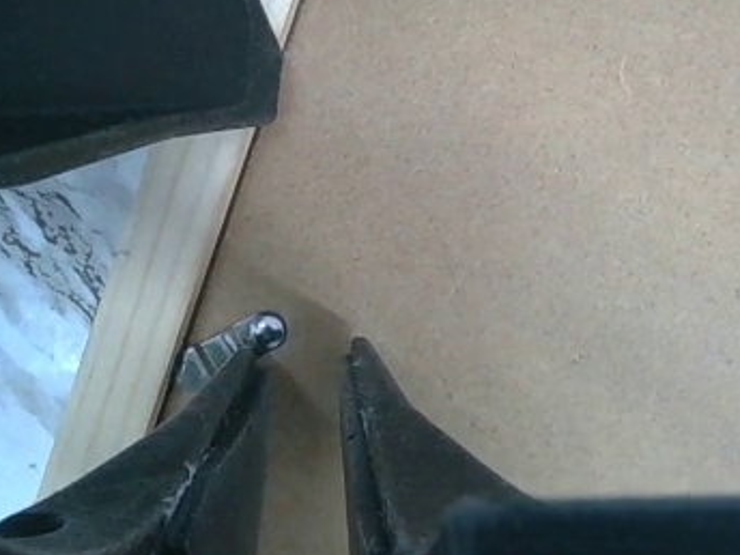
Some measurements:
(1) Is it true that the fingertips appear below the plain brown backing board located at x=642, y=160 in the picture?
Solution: yes
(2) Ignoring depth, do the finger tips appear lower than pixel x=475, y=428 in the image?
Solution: no
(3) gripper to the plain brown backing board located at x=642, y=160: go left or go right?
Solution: right
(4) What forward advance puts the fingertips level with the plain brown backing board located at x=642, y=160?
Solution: roughly 1.1in
